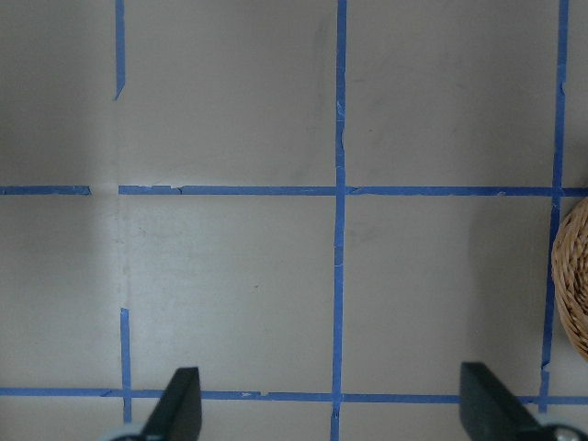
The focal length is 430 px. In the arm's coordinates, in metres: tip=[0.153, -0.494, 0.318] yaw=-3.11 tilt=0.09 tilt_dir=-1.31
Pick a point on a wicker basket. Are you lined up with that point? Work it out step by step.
Wicker basket: at (571, 245)
Where the gripper would land: (315, 268)
Error right in the picture ≈ 0.241 m
Error up in the picture ≈ 0.025 m
Picture right, in the arm's axes = (cos(yaw), sin(yaw)) = (cos(-3.11), sin(-3.11)) = (-1.000, -0.032)
Picture up, in the arm's axes = (-sin(yaw), cos(yaw)) = (0.032, -1.000)
Move = error right · picture right + error up · picture up = 0.241 · (-1.000, -0.032) + 0.025 · (0.032, -1.000) = (-0.240, -0.033) m
Goal = tip + move = (0.153, -0.494) + (-0.240, -0.033) = (-0.087, -0.527) m
Distance to move = √((-0.240)² + (-0.033)²) = 0.242 m
Lined up (within 0.02 m)? 0.242 ≥ 0.02, so no
